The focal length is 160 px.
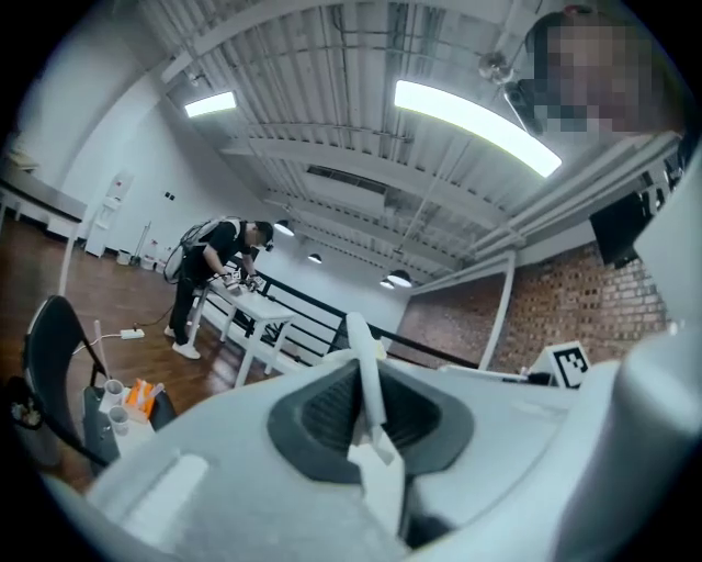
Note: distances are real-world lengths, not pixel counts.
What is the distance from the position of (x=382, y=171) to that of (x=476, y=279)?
2.350 m

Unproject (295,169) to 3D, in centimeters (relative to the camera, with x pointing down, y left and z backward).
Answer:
(-201.2, 112.5, -259.7)

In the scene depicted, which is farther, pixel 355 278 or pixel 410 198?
pixel 355 278

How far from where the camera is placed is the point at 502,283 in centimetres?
185.0

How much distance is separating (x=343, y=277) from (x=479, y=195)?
4030 millimetres

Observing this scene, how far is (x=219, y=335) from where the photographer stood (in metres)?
1.572

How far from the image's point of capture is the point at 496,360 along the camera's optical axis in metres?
1.454

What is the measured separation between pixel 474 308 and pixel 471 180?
1.889m

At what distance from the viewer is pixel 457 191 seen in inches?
64.37

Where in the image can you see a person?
[203, 277]

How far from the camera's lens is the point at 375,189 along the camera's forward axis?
2086mm

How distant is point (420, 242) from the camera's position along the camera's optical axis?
332.0 centimetres

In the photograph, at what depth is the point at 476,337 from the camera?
79.12 inches

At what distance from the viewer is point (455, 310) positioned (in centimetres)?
283.5

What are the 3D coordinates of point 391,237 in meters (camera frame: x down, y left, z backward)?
(-0.883, -0.714, -3.389)

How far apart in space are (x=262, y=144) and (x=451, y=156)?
2.683 m

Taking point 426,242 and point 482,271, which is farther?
point 426,242

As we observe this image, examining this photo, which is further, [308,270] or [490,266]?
[308,270]
